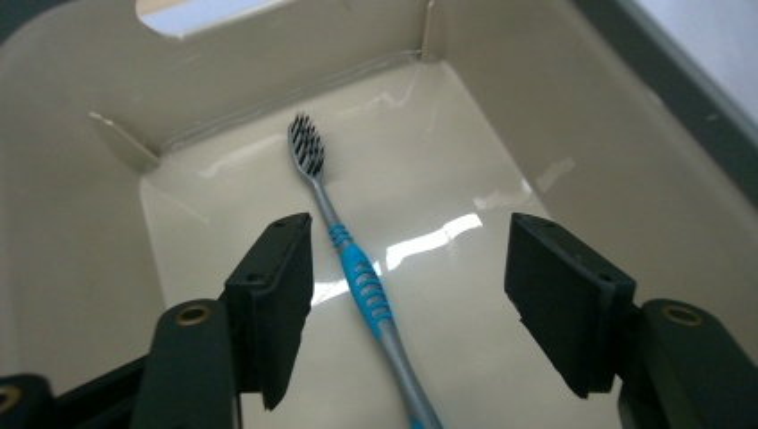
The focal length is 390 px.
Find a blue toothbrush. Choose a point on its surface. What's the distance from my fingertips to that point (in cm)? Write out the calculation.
Where the fingertips would meet: at (411, 240), depth: about 11.4 cm
Blue toothbrush: at (358, 277), depth: about 15.9 cm
Forward = object depth - fingertip depth = 15.9 - 11.4 = 4.5 cm
Right of the fingertips: about -1.8 cm
Down from the fingertips: about 1.8 cm
Total distance = sqrt(forward^2 + right^2 + down^2) = sqrt(4.5^2 + (-1.8)^2 + 1.8^2) = 5.2 cm
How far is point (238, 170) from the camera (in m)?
0.191
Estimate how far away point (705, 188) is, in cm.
10.6
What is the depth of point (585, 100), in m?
0.133
